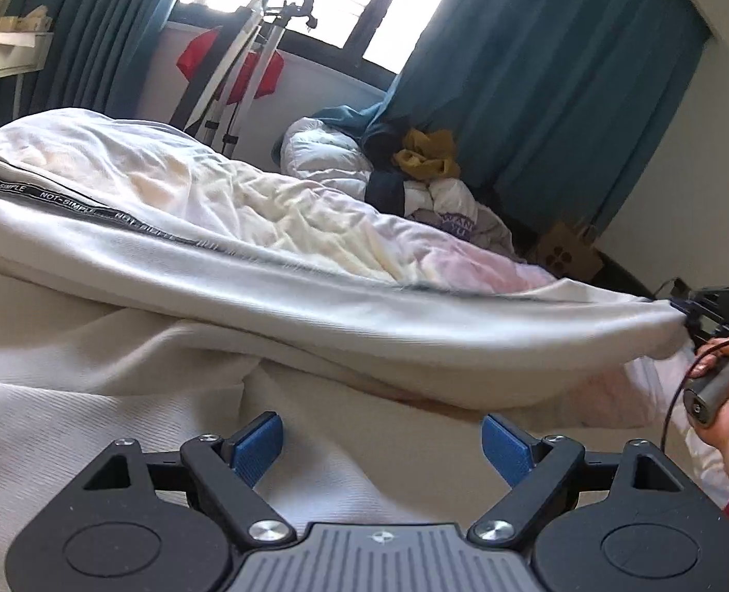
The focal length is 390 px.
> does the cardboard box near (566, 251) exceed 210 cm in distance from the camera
No.
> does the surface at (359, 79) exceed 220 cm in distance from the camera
No.
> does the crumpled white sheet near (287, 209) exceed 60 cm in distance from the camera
No.
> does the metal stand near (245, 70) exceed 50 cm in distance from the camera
Yes.
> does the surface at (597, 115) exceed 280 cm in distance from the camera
No.
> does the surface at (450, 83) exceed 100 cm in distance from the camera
Yes.
